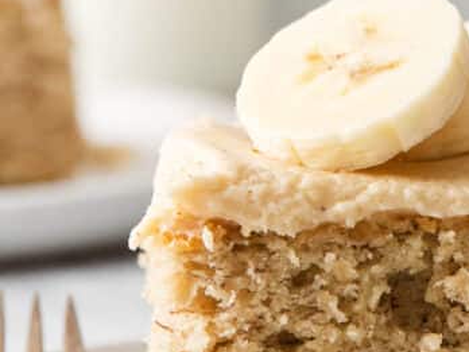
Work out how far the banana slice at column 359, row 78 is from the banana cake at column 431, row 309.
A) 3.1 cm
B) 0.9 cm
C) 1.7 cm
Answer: A) 3.1 cm
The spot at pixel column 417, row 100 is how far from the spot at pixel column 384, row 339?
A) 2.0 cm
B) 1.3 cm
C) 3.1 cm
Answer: C) 3.1 cm
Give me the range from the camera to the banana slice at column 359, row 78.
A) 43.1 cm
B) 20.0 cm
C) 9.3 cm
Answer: A) 43.1 cm
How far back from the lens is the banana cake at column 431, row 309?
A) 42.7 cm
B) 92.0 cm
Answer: A) 42.7 cm
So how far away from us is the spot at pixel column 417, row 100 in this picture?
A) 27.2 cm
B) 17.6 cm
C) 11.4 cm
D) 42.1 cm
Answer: D) 42.1 cm
